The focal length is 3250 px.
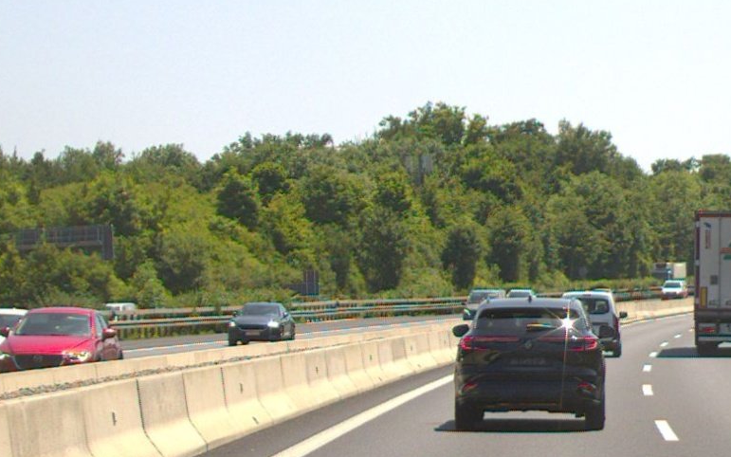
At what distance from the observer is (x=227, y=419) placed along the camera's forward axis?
3322 cm

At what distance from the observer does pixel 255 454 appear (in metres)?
31.6

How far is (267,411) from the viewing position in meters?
37.3

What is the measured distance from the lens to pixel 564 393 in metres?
37.4

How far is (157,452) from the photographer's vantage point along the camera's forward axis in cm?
2774

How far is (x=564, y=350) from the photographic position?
37353 millimetres
